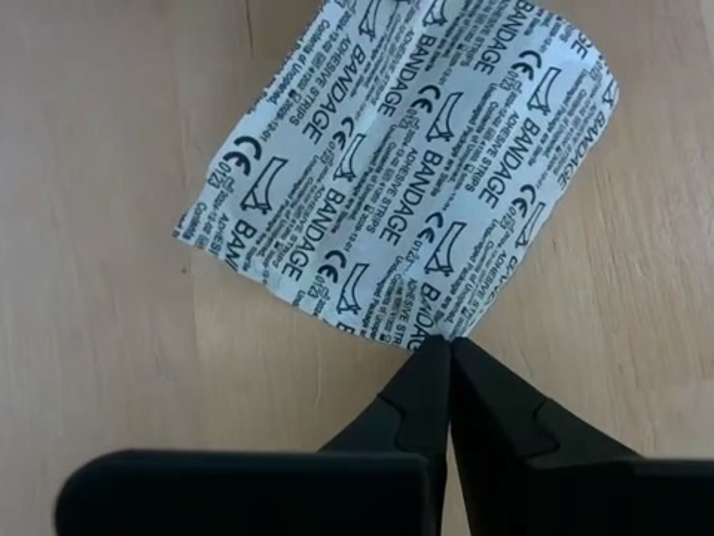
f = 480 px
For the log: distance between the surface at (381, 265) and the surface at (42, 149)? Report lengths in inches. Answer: My estimate is 3.2in.
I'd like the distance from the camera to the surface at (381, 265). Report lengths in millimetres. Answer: The depth is 108mm.
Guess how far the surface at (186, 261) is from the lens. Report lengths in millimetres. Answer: Somewhere near 111mm.
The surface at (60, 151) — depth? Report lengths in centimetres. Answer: Depth: 11.5cm.
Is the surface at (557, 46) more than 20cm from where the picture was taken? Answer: no
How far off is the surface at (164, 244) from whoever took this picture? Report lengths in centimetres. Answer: That's 11.2cm.
